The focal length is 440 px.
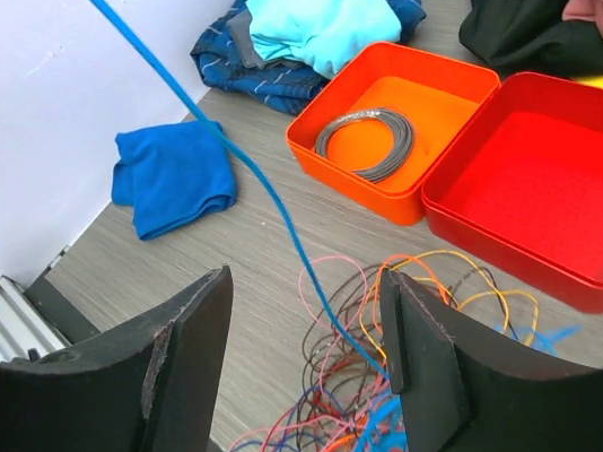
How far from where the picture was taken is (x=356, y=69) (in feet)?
1.834

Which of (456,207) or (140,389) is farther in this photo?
(456,207)

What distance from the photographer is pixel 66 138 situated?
0.664 meters

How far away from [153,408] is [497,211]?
0.419 meters

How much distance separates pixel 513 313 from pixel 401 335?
303mm

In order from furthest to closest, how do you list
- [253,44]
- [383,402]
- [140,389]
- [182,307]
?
[253,44] → [383,402] → [182,307] → [140,389]

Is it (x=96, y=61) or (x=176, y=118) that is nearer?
(x=96, y=61)

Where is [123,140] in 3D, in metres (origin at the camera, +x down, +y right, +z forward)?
(-0.123, -0.257, 0.647)

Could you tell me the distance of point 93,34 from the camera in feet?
2.106

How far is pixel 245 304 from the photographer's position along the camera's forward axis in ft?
1.602

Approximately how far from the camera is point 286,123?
621mm

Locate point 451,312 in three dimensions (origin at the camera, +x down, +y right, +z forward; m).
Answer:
(0.020, 0.035, 0.103)

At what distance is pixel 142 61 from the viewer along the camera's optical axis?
0.711 meters

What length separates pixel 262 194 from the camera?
0.565 meters

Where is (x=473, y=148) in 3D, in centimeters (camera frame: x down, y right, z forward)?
(-8.2, 18.3, 46.3)

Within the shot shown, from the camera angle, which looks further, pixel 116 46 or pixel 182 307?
pixel 116 46

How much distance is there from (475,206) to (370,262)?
0.121m

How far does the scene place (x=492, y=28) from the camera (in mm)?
486

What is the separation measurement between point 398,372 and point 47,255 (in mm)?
724

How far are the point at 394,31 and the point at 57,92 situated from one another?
473 mm

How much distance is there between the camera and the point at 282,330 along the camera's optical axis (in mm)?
455

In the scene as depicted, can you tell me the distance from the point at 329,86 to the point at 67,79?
383mm

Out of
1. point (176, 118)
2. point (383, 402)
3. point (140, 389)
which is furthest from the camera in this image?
point (176, 118)
